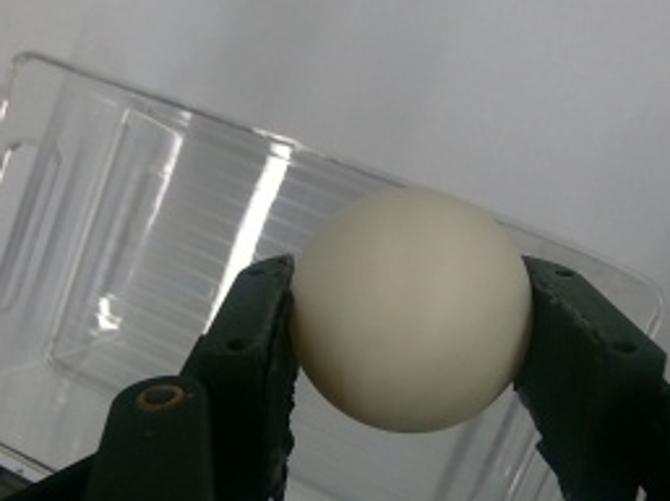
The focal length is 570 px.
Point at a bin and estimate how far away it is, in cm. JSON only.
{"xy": [102, 238], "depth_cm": 31.1}
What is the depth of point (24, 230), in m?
0.322
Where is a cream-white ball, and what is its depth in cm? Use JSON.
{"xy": [410, 306], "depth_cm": 7.4}
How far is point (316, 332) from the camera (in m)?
0.080
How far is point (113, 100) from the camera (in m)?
0.305
